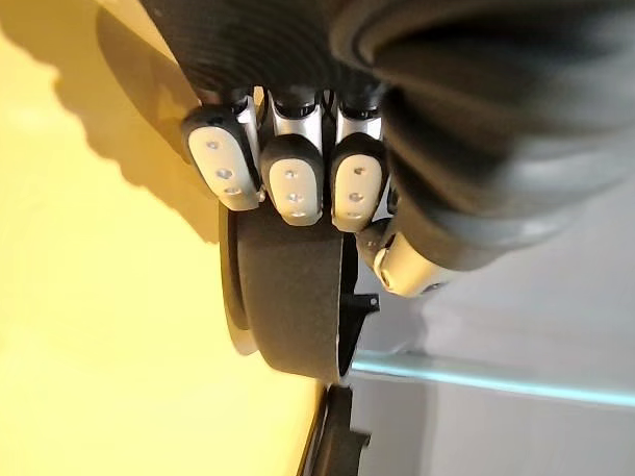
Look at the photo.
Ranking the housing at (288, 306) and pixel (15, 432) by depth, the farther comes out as the housing at (288, 306).
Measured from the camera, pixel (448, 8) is 4.4 centimetres away.
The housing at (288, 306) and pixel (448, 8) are 12.1 centimetres apart.
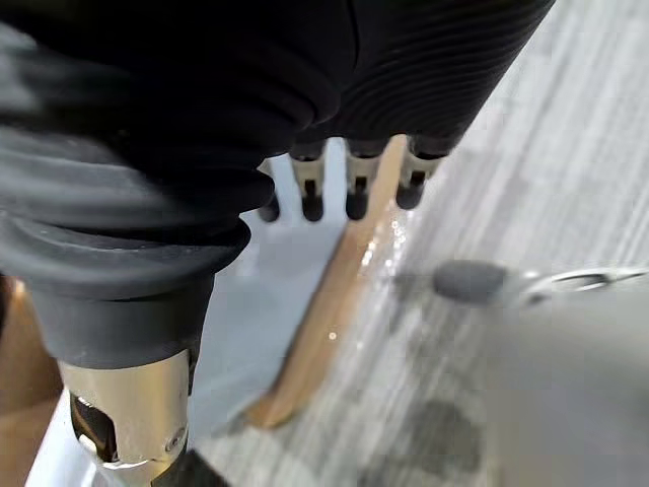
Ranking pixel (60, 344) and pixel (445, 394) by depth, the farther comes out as pixel (445, 394).
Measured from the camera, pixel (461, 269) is 53.4 centimetres away.
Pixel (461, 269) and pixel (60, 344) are 56.0 centimetres apart.
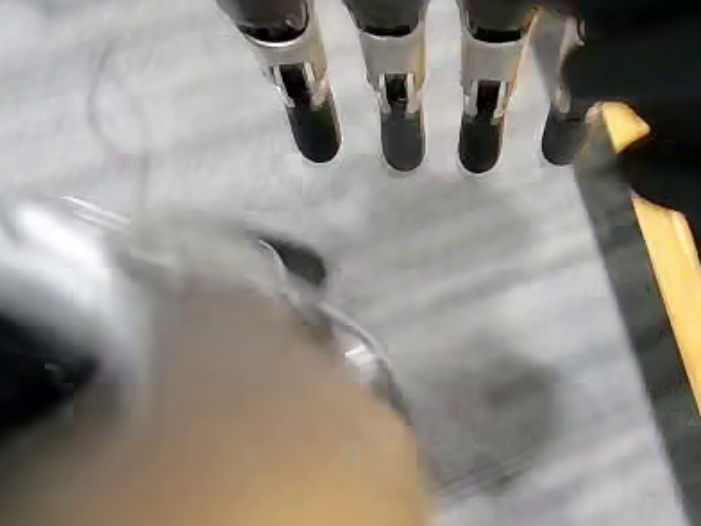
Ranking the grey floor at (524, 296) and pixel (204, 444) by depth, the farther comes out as the grey floor at (524, 296).
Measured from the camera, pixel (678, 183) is 6.2 centimetres away.
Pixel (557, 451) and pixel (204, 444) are 51.9 centimetres apart.
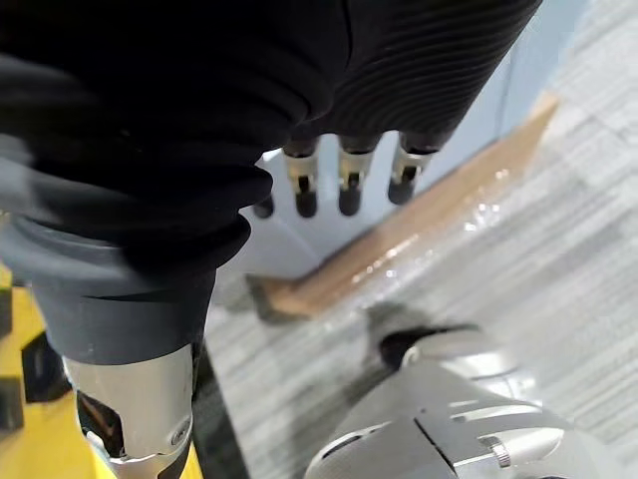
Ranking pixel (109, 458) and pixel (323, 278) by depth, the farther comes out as pixel (323, 278).
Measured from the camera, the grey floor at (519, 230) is 52.8 centimetres away.
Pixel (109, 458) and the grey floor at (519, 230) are 62.0 centimetres apart.
